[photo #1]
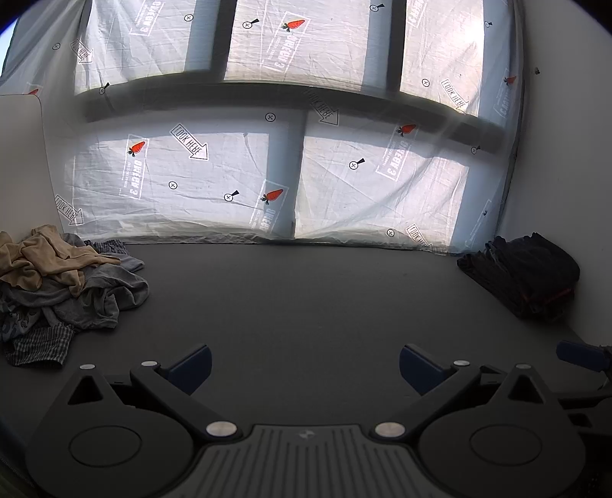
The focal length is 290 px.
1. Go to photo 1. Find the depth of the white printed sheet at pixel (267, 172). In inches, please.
32.7 in
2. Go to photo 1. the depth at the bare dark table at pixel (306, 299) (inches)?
26.7 in
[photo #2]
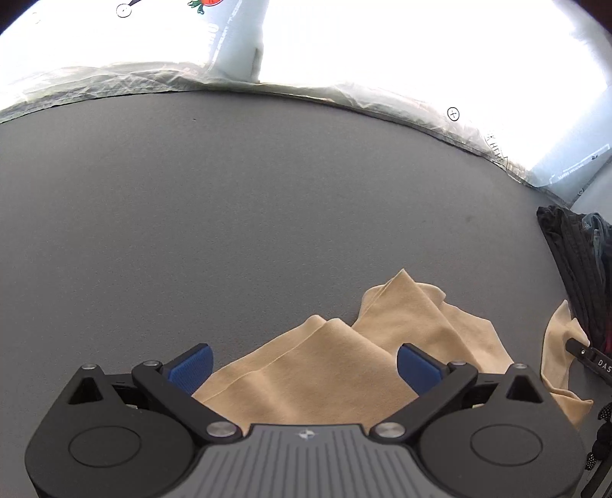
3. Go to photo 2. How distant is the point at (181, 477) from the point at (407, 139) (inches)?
19.5 in
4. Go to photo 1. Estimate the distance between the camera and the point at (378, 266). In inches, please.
34.5 in
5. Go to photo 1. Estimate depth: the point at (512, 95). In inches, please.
27.9 in
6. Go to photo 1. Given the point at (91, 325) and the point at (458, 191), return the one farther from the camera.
The point at (458, 191)
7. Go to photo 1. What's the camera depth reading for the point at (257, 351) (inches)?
20.3 in
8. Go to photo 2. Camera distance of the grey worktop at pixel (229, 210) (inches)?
11.0 in
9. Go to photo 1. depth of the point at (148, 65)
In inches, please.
23.1 in
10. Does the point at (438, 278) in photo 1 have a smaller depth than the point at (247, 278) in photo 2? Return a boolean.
False
